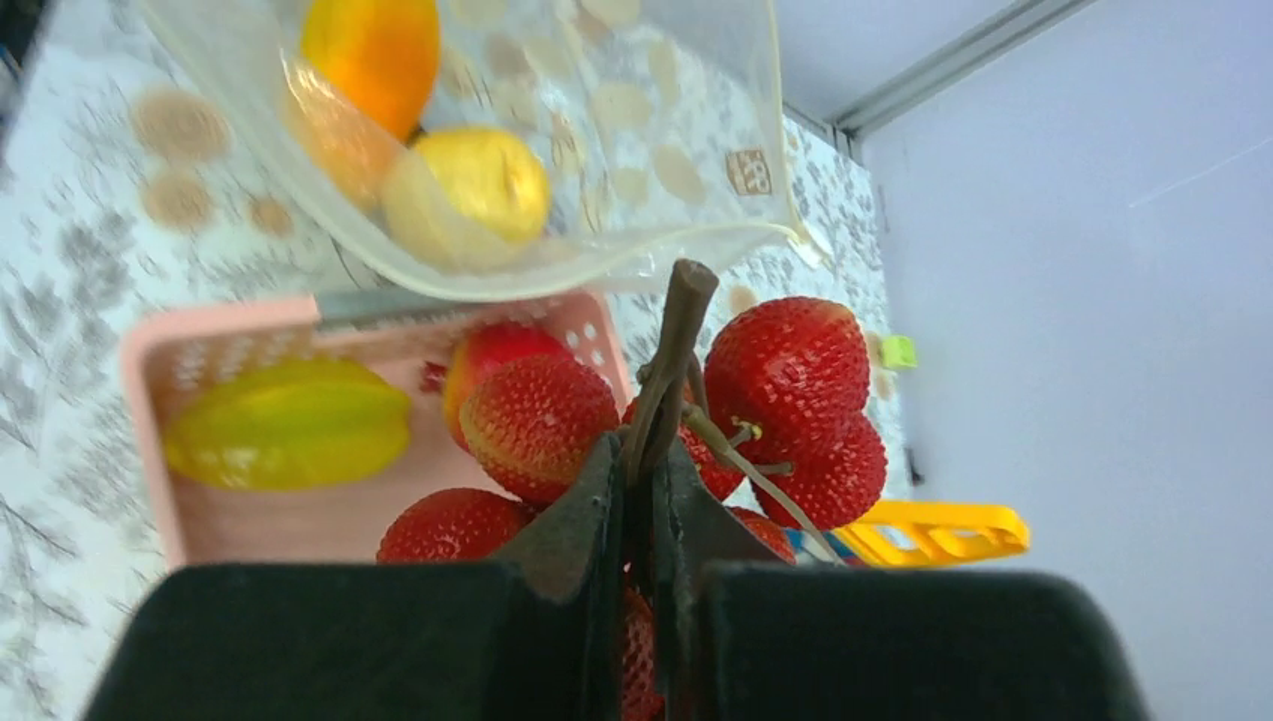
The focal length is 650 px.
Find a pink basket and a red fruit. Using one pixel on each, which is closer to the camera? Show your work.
Pink basket: pixel (197, 346), depth ≈ 23.5 cm
Red fruit: pixel (536, 413), depth ≈ 14.7 cm
Depths: 14.7 < 23.5
Closer to the camera: red fruit
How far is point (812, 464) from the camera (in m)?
0.141
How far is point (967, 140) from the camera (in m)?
0.700
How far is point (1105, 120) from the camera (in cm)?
59.2
